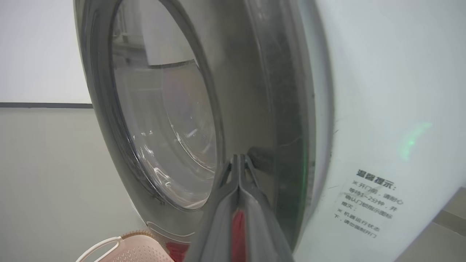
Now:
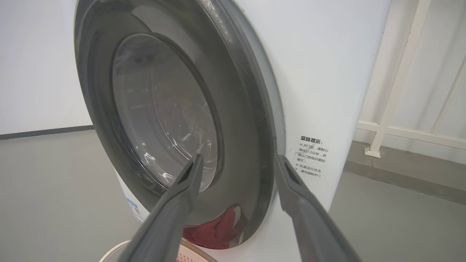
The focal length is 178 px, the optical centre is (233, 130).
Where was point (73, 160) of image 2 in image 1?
[81, 138]
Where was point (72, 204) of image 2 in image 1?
[70, 185]
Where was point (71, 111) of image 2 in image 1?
[85, 89]
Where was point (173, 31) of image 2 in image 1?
out of view
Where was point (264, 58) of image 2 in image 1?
[318, 25]
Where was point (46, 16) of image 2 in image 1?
out of view
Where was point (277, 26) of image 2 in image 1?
out of view
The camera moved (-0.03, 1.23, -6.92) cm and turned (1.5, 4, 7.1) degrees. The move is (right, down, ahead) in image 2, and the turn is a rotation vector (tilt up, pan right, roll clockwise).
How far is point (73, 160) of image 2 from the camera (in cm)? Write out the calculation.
Match in image 1: (81, 138)
Lens distortion: too large to triangulate
Depth by eye ≈ 98.1 cm
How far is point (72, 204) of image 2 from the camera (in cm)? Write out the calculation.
Match in image 1: (70, 185)
Lens distortion: too large to triangulate
Depth by eye ≈ 68.0 cm
